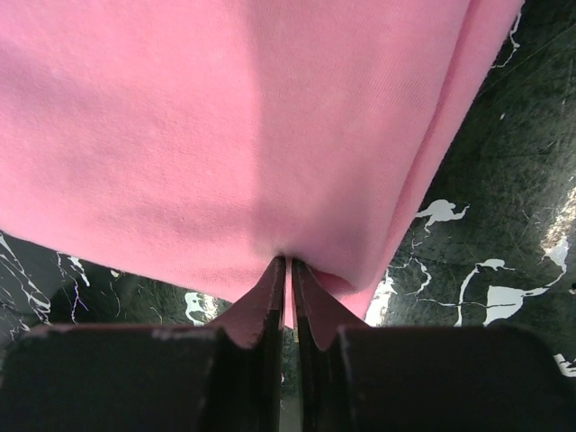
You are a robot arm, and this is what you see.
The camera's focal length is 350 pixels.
What's the fingertip-to-target distance if the target is the pink cloth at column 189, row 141? No need to be exact.

6 cm

